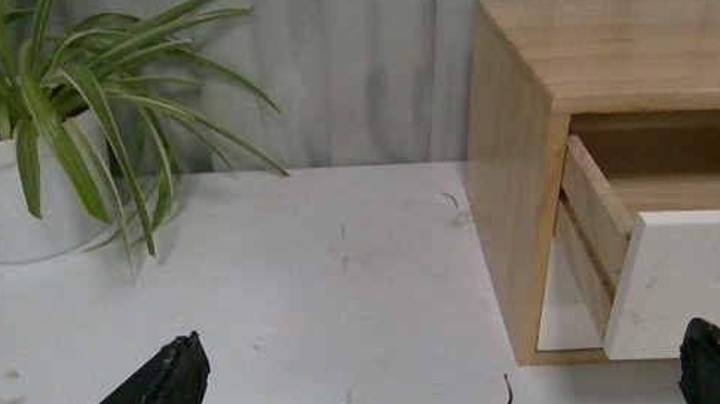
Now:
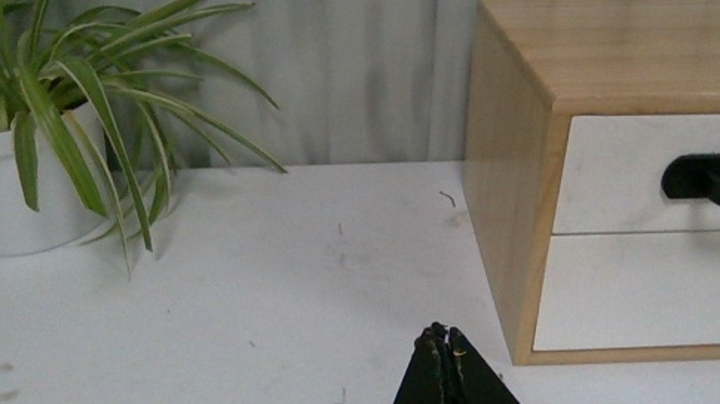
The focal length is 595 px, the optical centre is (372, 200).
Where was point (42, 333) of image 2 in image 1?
[47, 340]
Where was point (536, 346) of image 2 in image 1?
[540, 346]
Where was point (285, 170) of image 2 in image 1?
[288, 173]
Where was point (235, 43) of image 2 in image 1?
[235, 48]
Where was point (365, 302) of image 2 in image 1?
[369, 304]
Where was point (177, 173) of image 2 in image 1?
[179, 178]
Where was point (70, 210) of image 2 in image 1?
[74, 216]
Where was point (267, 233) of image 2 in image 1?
[270, 237]
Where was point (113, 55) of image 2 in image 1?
[114, 62]
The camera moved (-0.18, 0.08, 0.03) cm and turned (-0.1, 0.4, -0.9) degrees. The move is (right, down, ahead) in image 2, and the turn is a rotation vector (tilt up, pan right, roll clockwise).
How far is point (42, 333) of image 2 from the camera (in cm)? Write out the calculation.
In image 1: (47, 340)
Lens distortion: small
With the camera's turn undone = (47, 340) rotated by (0.1, -0.4, 0.9) degrees = (40, 334)
Disparity in x = 40 − 42 = -2 px, too small to triangulate
Depth ≈ 46.3 cm
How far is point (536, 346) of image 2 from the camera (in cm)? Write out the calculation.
In image 1: (540, 346)
Lens distortion: small
With the camera's turn undone = (540, 346) rotated by (0.1, -0.4, 0.9) degrees = (533, 347)
Disparity in x = 533 − 536 = -3 px, too small to triangulate
Depth ≈ 41.7 cm
